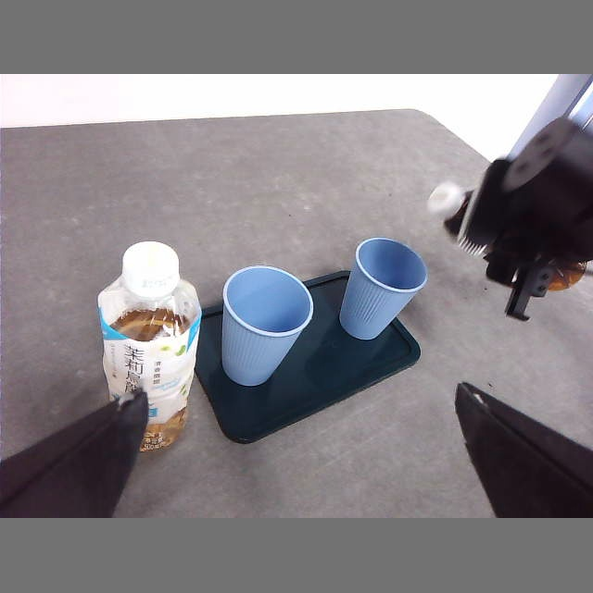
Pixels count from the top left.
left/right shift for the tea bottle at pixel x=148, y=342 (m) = 0.10 left
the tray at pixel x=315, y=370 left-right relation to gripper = right
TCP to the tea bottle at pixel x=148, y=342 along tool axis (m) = 0.13
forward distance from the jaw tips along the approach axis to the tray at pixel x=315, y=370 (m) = 0.32
